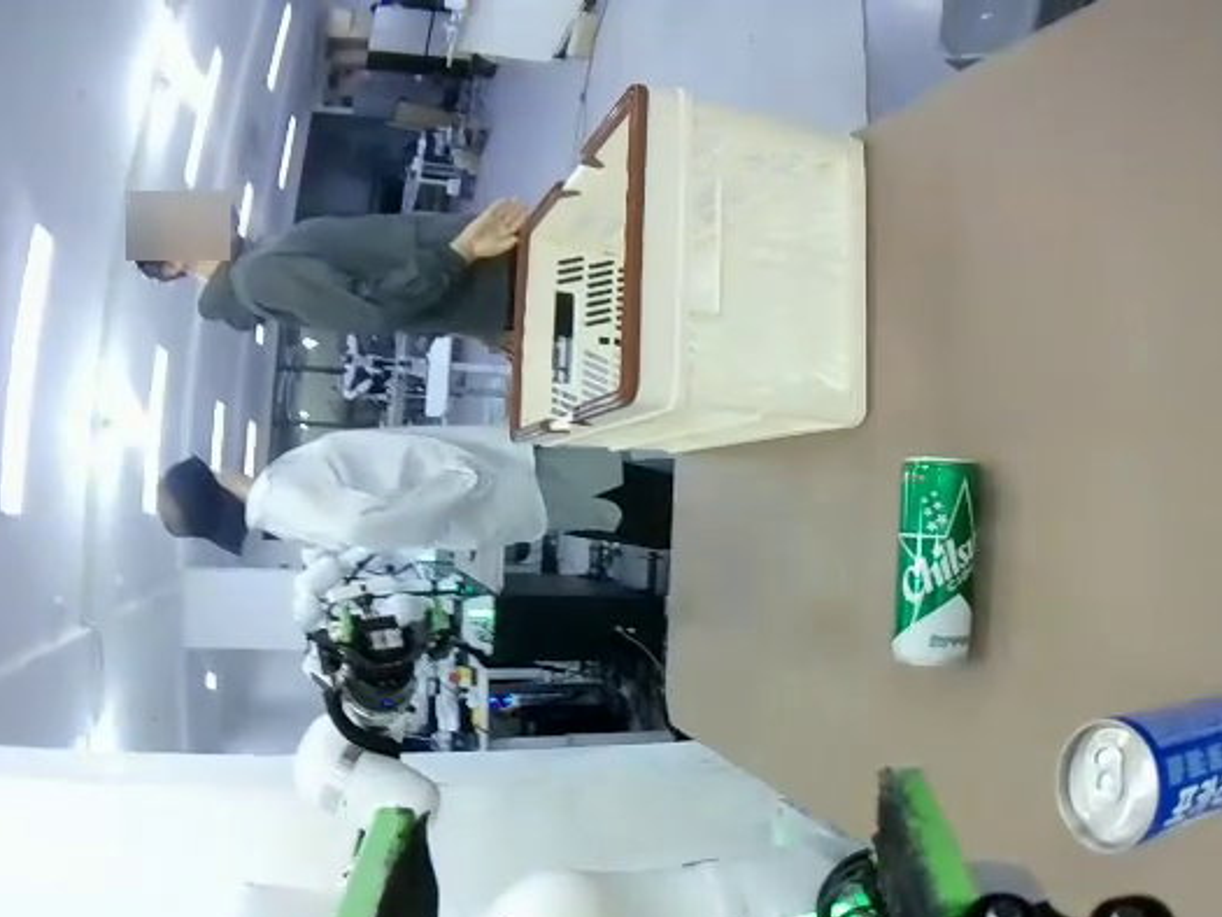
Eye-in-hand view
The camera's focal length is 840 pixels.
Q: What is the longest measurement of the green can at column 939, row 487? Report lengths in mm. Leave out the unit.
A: 131
